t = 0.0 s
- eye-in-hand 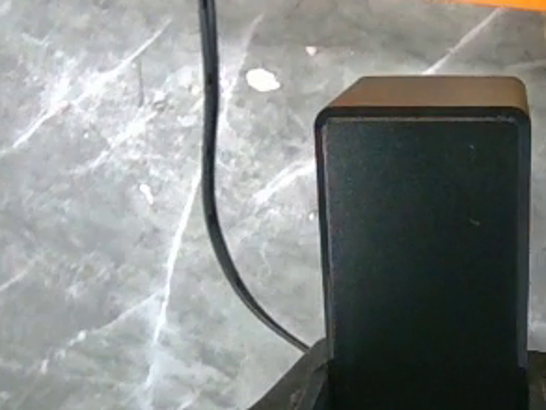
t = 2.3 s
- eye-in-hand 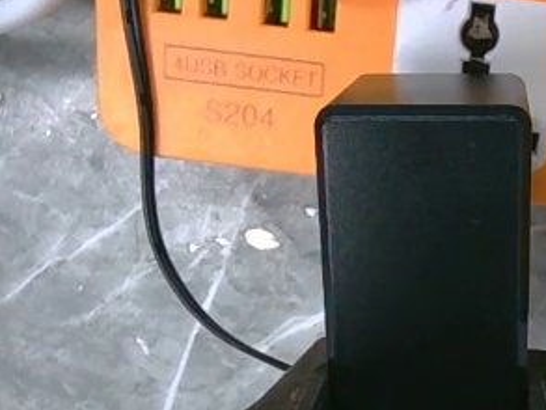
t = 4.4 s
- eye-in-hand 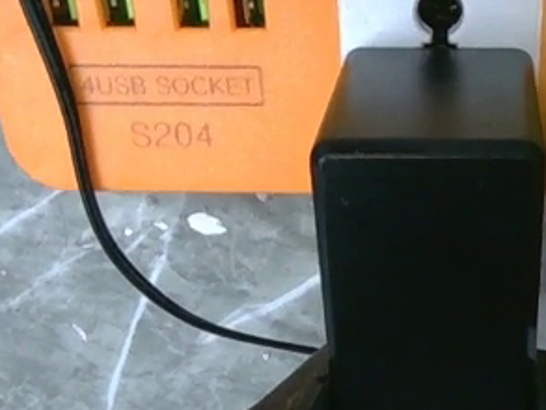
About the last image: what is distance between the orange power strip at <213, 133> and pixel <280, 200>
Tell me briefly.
About 43 mm apart.
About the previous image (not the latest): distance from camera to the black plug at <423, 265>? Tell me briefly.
Somewhere near 112 mm.
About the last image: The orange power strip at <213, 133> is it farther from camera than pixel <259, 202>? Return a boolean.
False
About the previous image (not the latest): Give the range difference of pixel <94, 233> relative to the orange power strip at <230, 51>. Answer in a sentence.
Pixel <94, 233> is 55 mm farther back.
